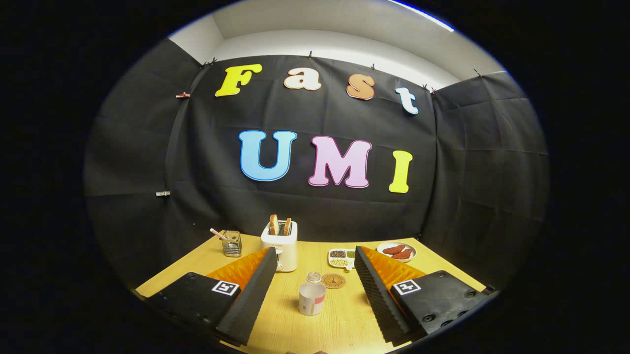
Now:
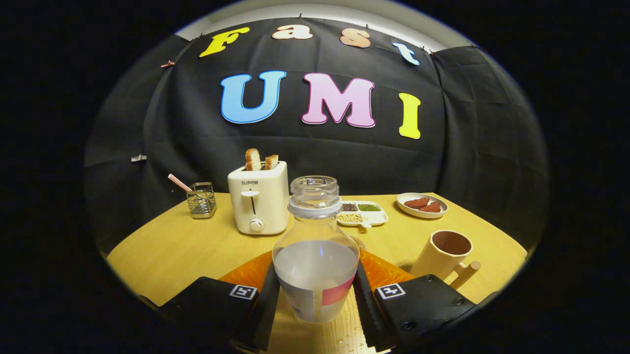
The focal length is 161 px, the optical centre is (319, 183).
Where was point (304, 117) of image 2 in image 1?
[310, 179]
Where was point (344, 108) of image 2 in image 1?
[343, 172]
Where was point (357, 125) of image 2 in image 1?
[353, 186]
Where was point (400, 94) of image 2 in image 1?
[394, 152]
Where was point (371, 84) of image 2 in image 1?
[369, 146]
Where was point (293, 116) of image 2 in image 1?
[301, 178]
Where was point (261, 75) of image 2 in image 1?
[274, 135]
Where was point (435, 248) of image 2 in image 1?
hidden
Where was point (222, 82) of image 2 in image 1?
[240, 136]
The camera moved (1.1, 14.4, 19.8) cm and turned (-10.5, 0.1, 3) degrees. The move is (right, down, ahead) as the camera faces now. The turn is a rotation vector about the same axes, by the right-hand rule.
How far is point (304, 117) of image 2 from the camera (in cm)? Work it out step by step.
In image 1: (310, 179)
Lens distortion: too large to triangulate
Depth by eye ≈ 62.3 cm
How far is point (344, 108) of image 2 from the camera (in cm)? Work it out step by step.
In image 1: (343, 172)
Lens distortion: too large to triangulate
Depth by eye ≈ 64.1 cm
